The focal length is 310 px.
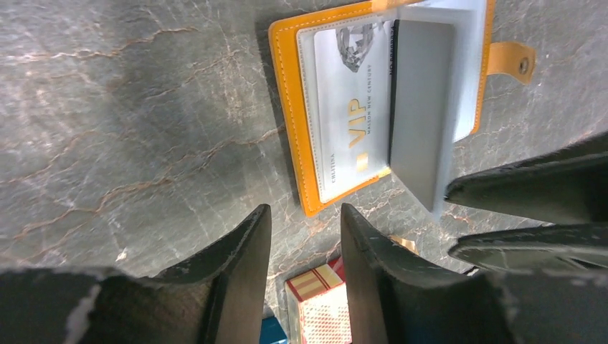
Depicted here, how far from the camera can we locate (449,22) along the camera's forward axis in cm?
12.0

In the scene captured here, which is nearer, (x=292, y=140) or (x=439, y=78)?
(x=439, y=78)

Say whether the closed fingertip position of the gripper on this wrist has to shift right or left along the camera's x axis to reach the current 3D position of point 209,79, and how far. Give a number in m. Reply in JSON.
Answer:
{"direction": "left", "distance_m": 0.040}

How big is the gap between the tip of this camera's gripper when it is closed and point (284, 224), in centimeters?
3.7

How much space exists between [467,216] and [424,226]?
2.36 inches

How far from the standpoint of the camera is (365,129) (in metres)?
0.17

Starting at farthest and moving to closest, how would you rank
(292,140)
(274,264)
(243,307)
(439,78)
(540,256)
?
(274,264) > (292,140) > (439,78) > (540,256) > (243,307)

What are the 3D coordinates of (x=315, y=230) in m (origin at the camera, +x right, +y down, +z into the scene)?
(0.004, 0.036, 0.196)

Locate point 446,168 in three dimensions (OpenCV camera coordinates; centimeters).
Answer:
(6.4, -0.2, 14.4)

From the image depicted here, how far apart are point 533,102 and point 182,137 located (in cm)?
29.8

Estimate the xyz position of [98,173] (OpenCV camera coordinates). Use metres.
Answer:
(-0.085, 0.000, 0.124)

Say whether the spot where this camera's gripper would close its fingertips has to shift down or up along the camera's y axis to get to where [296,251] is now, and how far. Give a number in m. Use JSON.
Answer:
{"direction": "down", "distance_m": 0.031}

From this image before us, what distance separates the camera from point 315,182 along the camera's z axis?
0.561 ft

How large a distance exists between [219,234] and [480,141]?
0.719 feet

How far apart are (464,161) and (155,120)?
23.0 cm

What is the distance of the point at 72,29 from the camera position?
0.10m

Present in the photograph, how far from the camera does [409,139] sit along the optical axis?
0.17 metres

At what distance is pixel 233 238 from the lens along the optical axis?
0.10m

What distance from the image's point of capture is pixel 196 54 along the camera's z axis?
0.412 ft

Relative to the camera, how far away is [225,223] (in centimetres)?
16.2

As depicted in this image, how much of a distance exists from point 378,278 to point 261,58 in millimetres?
110

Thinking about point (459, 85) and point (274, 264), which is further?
point (274, 264)

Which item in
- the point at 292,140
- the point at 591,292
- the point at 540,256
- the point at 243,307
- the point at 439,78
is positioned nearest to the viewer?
the point at 591,292

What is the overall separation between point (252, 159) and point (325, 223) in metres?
0.07

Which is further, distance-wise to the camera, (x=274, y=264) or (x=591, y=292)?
(x=274, y=264)

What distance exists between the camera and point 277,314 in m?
0.21

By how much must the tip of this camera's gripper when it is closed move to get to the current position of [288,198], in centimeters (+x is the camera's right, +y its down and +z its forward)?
(-1.0, -0.4, 2.7)
